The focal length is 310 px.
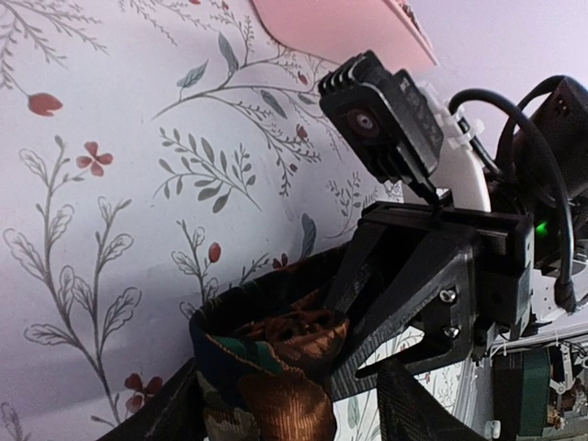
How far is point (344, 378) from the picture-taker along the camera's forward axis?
0.329ft

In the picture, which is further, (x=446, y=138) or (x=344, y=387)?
(x=446, y=138)

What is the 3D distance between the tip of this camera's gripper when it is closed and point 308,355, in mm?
21

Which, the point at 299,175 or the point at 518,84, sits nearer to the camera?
the point at 299,175

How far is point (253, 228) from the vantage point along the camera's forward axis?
13.6 centimetres

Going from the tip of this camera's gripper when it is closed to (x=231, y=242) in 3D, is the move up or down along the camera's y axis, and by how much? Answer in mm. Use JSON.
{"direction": "up", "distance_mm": 41}

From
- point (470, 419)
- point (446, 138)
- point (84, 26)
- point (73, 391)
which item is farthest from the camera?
point (470, 419)

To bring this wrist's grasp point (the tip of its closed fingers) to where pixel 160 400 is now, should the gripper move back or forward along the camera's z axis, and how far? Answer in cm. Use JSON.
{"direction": "back", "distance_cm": 2.8}

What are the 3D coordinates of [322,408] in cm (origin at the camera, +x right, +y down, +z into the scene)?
(0.9, 5.4, 7.6)

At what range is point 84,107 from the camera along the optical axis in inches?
3.41

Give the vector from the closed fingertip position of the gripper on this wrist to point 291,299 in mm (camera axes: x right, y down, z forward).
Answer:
(0, -16, 38)

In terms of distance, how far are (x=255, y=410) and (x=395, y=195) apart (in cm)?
26.0

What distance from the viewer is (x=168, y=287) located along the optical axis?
0.321ft

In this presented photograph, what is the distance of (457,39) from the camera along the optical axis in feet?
1.865

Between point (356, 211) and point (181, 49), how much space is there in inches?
6.01

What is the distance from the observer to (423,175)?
11.6 cm

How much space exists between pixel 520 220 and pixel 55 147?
0.173 m

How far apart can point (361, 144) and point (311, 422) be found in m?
0.105

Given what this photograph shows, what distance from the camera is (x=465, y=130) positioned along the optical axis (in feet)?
0.374

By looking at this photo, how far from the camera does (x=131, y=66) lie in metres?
0.105

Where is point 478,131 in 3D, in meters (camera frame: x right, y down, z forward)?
(0.078, -0.035, 0.113)

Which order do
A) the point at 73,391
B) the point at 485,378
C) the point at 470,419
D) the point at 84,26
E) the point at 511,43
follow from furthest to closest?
the point at 485,378 > the point at 511,43 > the point at 470,419 > the point at 84,26 > the point at 73,391

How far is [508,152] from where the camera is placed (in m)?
0.154

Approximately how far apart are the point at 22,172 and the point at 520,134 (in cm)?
22.9

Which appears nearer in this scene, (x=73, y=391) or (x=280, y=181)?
(x=73, y=391)

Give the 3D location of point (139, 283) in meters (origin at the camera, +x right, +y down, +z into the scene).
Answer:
(-0.048, 0.021, 0.090)
